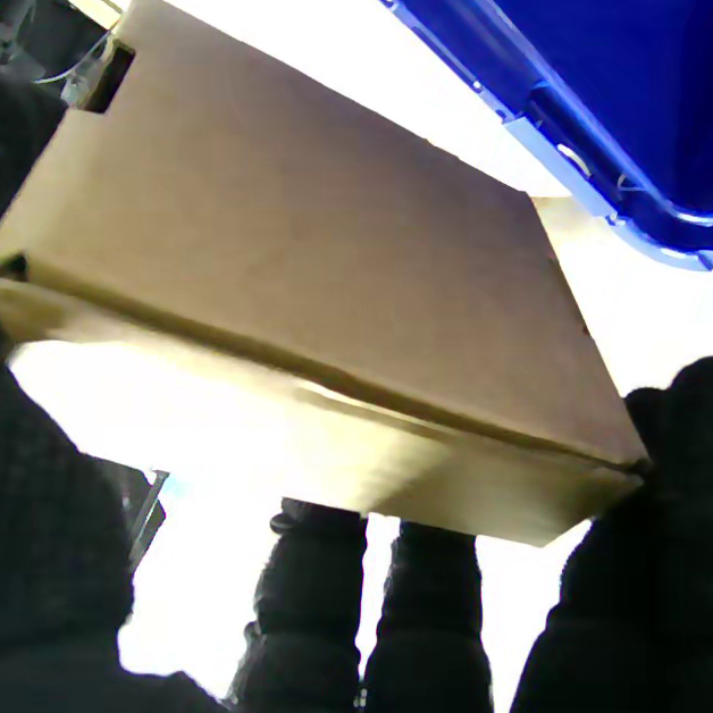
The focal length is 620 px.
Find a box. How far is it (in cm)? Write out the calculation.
Pixel: (286, 280)
Edges: (31, 174), (624, 493)
Size in pixels = √((624 − 31)² + (493 − 174)²) = 673 px
Real size ≈ 9.8 cm
Depth = focal length × real size ÷ size in pixels = 620 × 9.8 ÷ 673 = 9.0 cm
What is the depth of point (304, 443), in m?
0.093
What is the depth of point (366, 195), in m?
0.115
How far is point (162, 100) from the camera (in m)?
0.103
